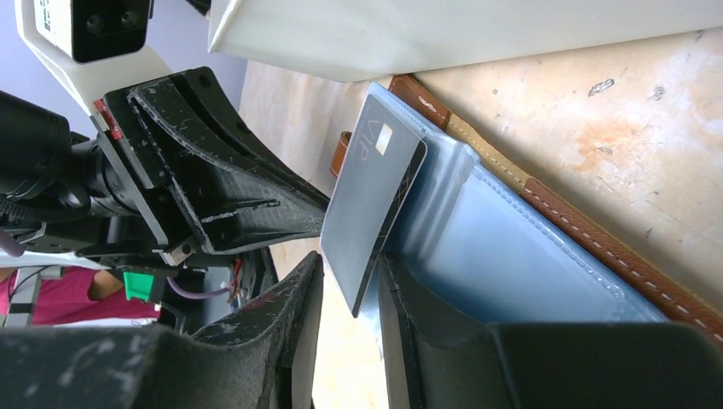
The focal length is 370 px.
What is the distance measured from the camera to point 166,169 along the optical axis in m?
0.20

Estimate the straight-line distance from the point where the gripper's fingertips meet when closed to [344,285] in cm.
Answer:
2.3

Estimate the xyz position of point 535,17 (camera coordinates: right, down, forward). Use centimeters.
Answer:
(4.1, -4.5, 8.6)

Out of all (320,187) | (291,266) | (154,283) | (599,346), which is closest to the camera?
(599,346)

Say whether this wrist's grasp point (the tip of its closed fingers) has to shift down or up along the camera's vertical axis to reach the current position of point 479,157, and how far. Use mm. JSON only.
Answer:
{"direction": "up", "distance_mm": 36}

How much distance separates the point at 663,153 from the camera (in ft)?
0.25

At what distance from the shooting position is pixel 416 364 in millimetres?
65

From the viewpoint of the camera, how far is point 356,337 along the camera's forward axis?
0.622 feet

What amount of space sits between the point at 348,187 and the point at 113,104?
4.77 inches

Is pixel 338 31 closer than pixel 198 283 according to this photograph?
Yes

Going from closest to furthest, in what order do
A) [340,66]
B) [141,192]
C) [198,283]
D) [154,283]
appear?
[340,66]
[141,192]
[198,283]
[154,283]

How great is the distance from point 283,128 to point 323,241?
19.7cm

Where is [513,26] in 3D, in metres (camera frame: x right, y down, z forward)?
(0.038, -0.046, 0.092)

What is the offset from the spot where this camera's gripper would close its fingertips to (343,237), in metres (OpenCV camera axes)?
(-0.005, -0.007, 0.021)

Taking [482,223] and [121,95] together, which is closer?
[482,223]

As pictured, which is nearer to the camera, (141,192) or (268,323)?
(268,323)

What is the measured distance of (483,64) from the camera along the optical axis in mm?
126

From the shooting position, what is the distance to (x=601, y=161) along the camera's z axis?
8.8 centimetres

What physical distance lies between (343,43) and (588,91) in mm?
88

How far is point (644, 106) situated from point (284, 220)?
0.544ft

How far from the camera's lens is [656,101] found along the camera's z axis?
0.08 m

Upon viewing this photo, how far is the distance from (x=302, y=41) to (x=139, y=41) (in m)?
0.11

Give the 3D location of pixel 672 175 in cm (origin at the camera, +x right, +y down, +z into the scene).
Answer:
(6.4, -0.6, 7.5)

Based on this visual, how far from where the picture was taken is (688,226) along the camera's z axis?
72 millimetres

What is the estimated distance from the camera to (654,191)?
3.06 inches

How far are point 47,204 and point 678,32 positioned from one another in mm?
328

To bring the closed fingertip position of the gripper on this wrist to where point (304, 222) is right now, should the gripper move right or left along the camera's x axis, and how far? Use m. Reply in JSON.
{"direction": "left", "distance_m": 0.027}
